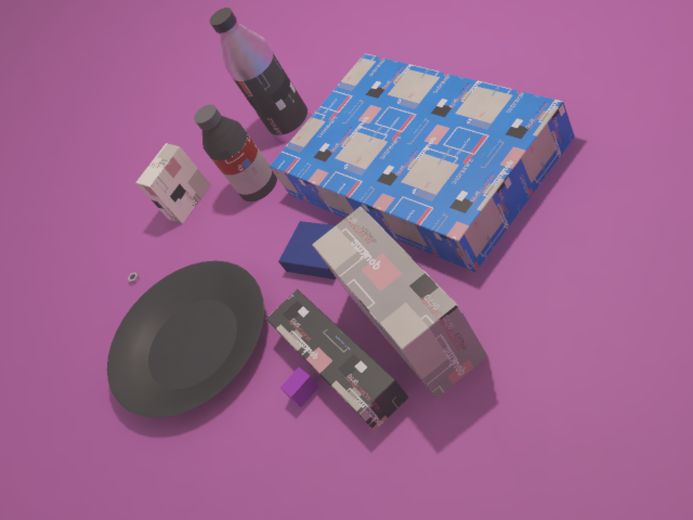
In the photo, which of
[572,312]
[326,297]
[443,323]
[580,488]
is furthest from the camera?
[326,297]

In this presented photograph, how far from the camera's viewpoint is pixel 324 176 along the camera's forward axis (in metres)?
1.03

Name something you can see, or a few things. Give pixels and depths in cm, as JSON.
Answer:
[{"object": "box", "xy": [338, 360], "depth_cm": 89.6}, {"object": "bottle", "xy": [235, 154], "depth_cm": 108.7}, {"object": "block", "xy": [300, 387], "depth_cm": 91.5}]

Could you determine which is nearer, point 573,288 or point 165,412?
point 573,288

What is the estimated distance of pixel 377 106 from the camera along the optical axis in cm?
106.7

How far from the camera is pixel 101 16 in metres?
1.62

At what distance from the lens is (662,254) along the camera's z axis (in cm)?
85.9

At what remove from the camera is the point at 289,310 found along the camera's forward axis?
962 mm

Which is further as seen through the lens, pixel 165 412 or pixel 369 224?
pixel 165 412

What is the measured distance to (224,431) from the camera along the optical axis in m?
0.95

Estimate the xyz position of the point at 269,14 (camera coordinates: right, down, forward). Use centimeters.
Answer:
(-12.0, -38.1, 139.2)

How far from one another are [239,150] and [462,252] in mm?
328

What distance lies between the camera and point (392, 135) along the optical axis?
1.03 meters

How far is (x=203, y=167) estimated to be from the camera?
1235mm

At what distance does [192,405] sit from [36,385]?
0.882 feet

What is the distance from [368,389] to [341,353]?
5.6 centimetres

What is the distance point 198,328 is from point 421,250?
10.99 inches

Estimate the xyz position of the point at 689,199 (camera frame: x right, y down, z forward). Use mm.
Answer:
(336, -59, 882)
